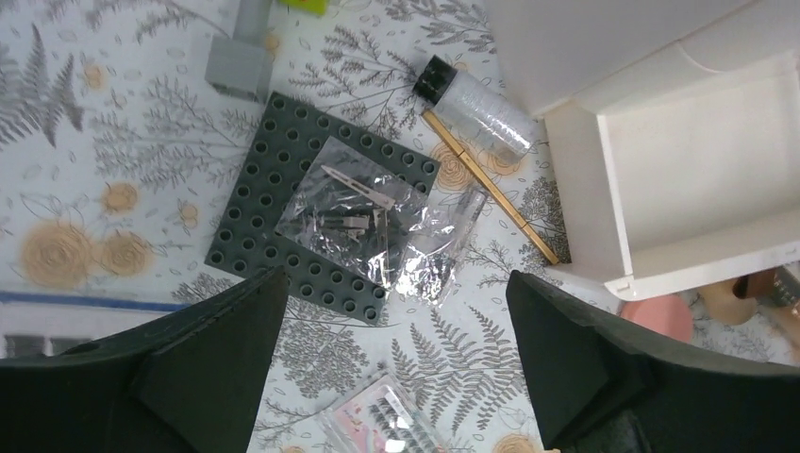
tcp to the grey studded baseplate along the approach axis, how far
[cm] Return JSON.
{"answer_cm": 8}
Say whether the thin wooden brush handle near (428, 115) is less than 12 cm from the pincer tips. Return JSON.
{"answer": false}
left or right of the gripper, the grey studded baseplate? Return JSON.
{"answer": "left"}
